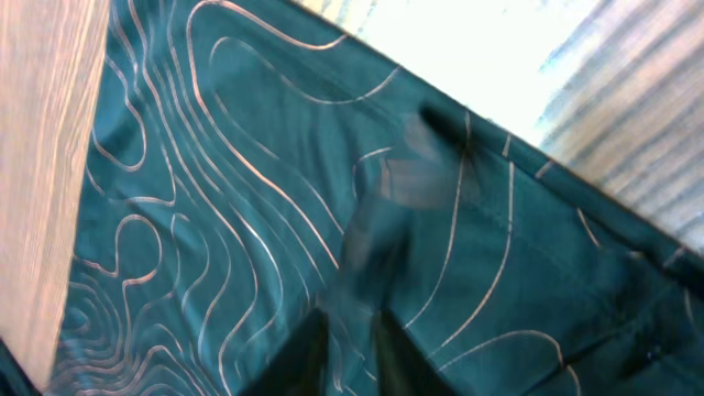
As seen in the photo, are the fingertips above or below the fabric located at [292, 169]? below
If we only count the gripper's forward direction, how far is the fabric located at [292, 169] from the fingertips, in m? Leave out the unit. 0.076
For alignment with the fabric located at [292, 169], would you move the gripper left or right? left
